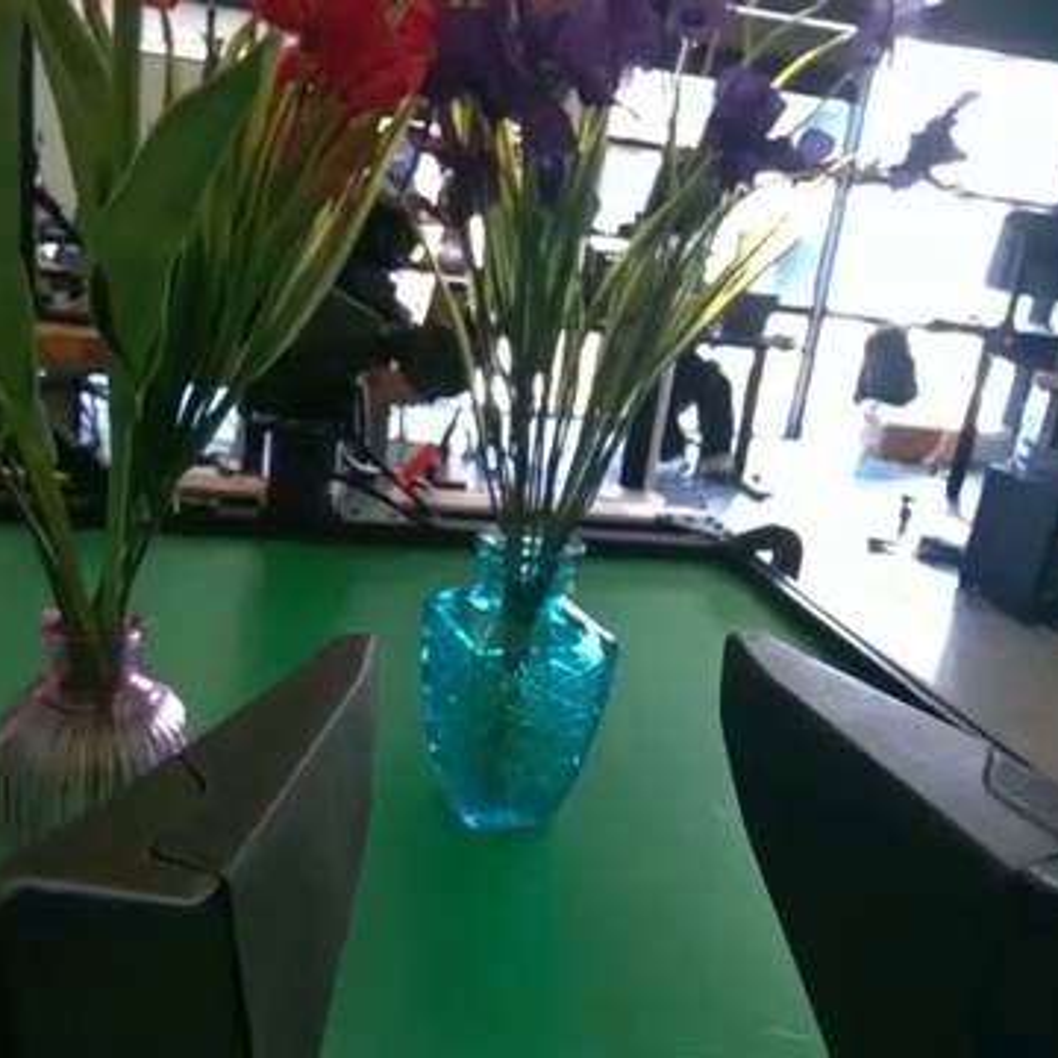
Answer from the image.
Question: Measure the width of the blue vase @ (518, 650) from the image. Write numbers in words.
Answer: eight centimetres

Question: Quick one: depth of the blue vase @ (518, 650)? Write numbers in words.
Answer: thirty-nine centimetres

